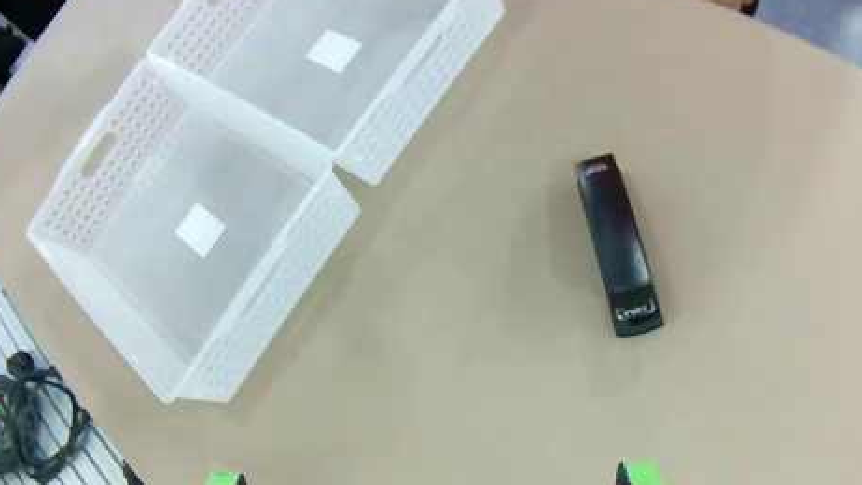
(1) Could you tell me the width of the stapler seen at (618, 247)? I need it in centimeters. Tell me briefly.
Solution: roughly 3.1cm
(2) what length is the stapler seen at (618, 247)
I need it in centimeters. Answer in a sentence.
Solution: It's 12.1cm long.
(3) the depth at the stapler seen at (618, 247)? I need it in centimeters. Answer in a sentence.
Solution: I'd estimate 41.1cm.
